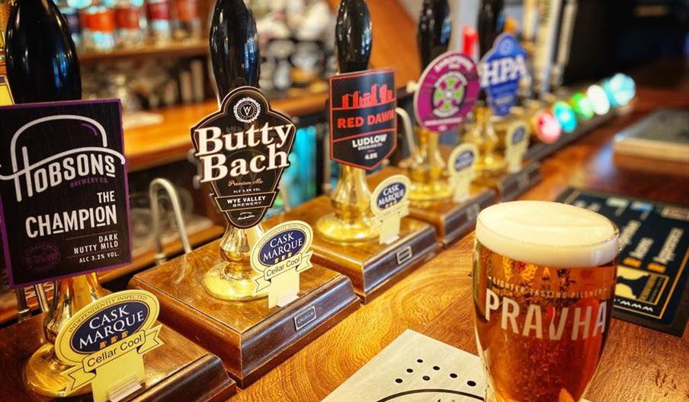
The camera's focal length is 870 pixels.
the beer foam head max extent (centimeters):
9.4
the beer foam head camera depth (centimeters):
57.7
